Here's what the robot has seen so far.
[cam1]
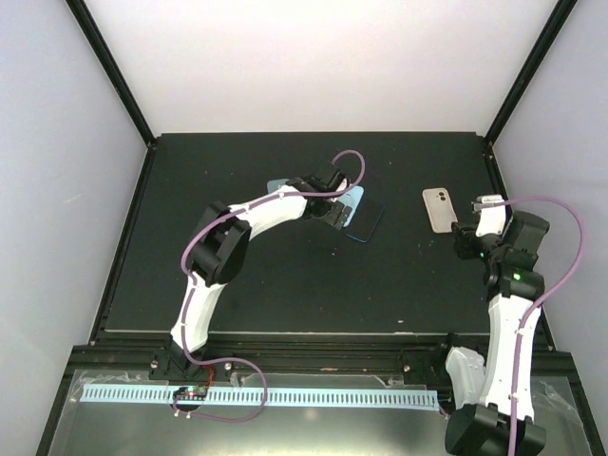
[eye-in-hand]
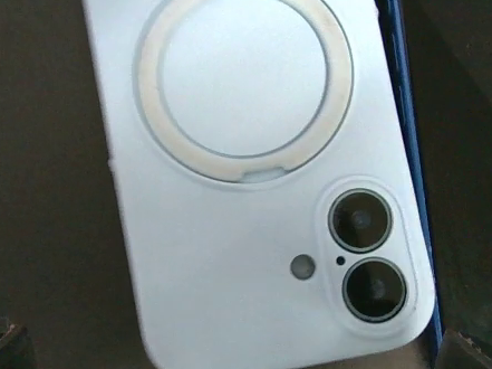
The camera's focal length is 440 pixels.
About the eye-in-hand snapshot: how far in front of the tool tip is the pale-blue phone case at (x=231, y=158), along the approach 3.3 cm
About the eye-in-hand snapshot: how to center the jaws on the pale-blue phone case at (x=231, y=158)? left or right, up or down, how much left 0.1 cm / up 3.4 cm
